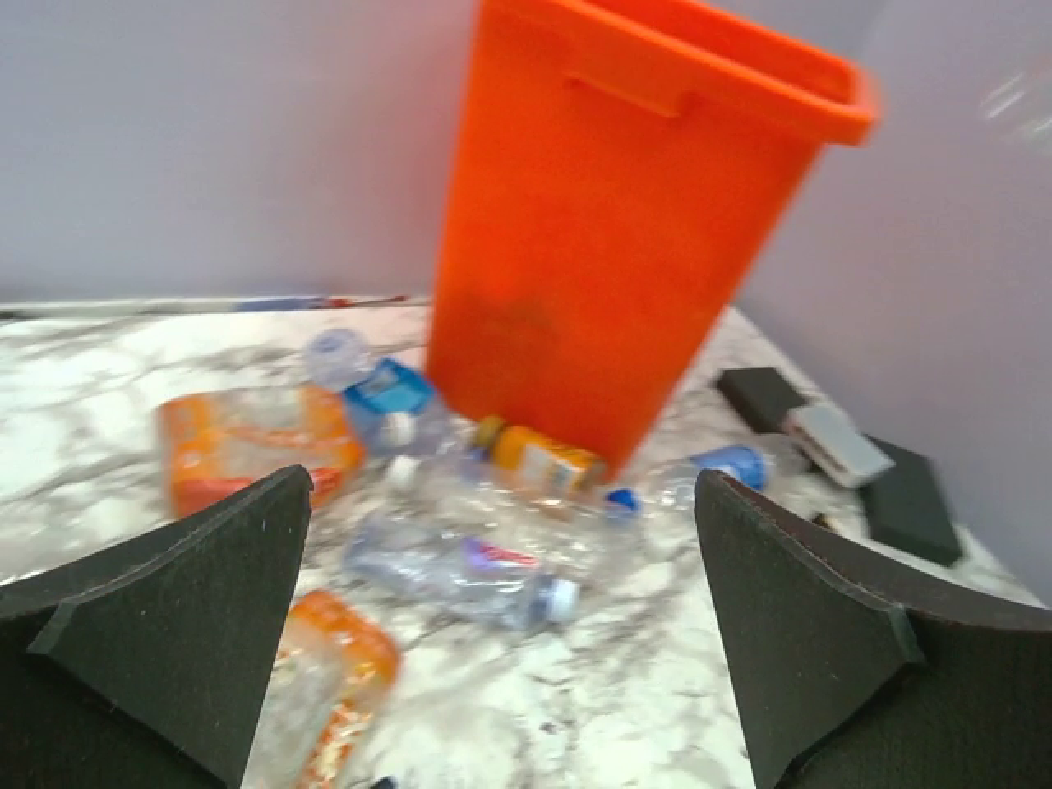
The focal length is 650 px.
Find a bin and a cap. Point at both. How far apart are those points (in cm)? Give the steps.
Bin: pixel (641, 135), depth ≈ 43.0 cm
Cap: pixel (564, 590), depth ≈ 48.2 cm
Offset across the image ≈ 32.3 cm
Depth offset = 48.2 − 43.0 = 5.2 cm
Distance = √(offset across the image² + depth offset²) = √(32.3² + 5.2²) = 32.7 cm
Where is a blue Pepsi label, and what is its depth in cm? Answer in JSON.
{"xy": [740, 461], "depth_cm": 62.9}
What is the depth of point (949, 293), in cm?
76.8
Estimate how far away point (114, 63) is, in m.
0.519
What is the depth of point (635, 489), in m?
0.630
